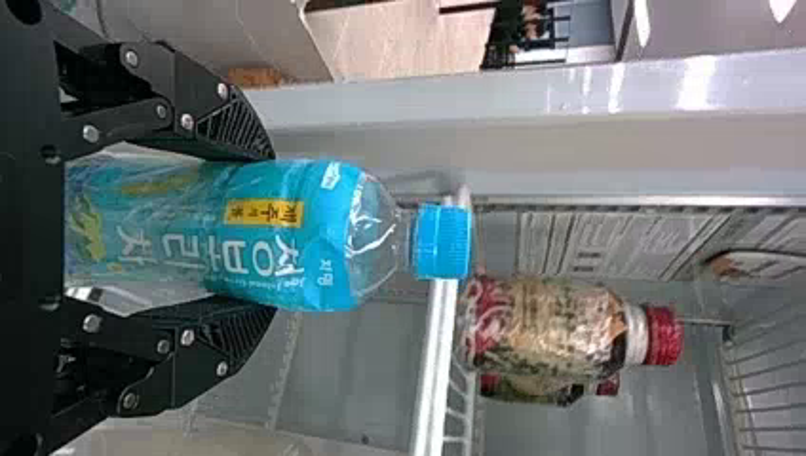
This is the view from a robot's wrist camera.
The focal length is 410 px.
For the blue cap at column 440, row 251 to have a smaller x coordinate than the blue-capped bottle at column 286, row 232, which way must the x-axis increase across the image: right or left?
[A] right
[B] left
[B]

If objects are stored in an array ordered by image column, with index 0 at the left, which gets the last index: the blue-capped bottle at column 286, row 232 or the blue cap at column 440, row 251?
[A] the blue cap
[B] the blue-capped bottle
[A]

